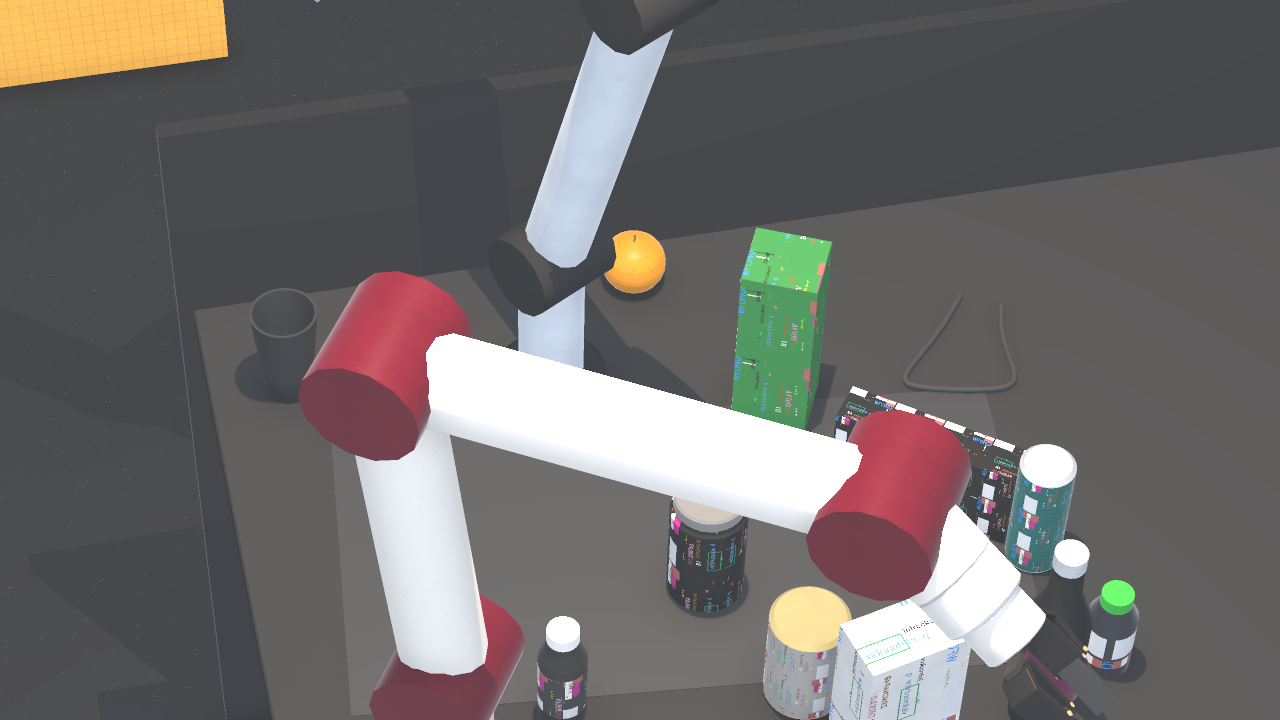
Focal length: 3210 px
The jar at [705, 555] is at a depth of 294 cm.
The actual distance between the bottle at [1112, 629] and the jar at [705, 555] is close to 38 cm.
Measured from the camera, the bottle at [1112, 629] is 291 cm away.
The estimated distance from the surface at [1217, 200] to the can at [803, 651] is 83 cm.
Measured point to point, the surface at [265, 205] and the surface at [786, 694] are 80 cm apart.
